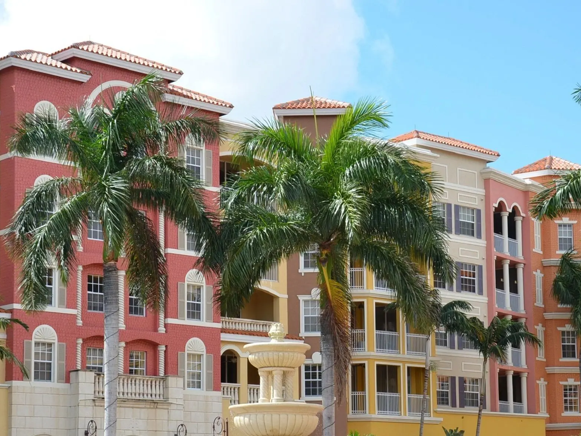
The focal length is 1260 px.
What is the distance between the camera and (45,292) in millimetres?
34731

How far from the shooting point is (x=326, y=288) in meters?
35.1

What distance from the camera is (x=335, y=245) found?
1412 inches

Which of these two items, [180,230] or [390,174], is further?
[180,230]

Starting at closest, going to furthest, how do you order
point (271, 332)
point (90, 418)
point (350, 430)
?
point (271, 332)
point (90, 418)
point (350, 430)

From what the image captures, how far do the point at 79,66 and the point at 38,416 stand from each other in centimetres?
1349

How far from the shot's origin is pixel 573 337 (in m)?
67.8

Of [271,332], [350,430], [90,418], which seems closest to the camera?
[271,332]

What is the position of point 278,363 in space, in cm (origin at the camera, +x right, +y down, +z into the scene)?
(-29, 364, 3173)

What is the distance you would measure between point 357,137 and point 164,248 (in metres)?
16.1

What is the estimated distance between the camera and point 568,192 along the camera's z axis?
110 feet

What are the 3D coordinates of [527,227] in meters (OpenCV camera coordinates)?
(12.53, 0.50, 66.63)

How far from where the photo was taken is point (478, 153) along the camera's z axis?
62889 mm

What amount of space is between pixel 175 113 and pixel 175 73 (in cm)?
355

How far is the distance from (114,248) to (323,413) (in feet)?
24.0

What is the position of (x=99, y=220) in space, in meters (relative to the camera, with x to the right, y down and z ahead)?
(-5.26, 0.08, 34.97)

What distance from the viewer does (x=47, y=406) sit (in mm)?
45488

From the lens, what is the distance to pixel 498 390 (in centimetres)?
6289

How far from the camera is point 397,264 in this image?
35516 millimetres

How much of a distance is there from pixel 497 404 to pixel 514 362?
303 cm

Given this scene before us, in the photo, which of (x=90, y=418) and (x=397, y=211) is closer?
(x=397, y=211)

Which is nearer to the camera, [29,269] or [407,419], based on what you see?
[29,269]

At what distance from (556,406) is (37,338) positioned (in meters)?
31.3
